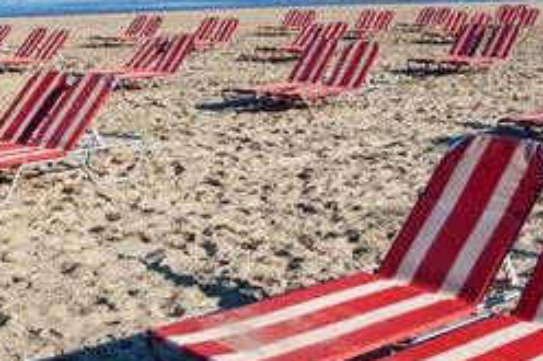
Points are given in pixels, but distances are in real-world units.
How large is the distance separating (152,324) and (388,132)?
4.99 metres

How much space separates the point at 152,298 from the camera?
176 inches

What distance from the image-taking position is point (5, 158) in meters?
6.46

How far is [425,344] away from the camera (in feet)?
10.7

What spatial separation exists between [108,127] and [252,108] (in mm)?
1668

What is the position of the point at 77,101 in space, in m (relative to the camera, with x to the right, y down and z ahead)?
(-1.35, -0.55, 7.00)

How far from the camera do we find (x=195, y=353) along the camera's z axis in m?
3.10

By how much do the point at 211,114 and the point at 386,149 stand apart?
2637 millimetres

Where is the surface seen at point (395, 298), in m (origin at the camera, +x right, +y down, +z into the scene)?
(0.45, 0.43, 3.71)

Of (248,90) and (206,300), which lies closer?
(206,300)

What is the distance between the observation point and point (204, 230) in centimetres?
552

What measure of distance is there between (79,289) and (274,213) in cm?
162

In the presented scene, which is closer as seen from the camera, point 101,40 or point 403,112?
point 403,112

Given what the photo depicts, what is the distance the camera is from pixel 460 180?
13.7ft

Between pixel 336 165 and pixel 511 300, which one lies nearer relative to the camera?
pixel 511 300

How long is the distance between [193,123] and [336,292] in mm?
5922

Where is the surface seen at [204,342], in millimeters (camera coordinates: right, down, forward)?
(-213, 515, 3204)

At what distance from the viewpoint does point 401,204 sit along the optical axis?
6100 mm

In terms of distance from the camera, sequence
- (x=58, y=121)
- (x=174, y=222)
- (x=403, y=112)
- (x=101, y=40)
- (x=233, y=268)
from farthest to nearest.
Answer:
(x=101, y=40) > (x=403, y=112) > (x=58, y=121) > (x=174, y=222) > (x=233, y=268)

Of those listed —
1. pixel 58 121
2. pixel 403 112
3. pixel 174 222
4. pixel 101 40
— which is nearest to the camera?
pixel 174 222

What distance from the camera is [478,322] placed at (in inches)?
140

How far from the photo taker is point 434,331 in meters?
3.69

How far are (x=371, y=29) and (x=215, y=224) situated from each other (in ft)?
52.4
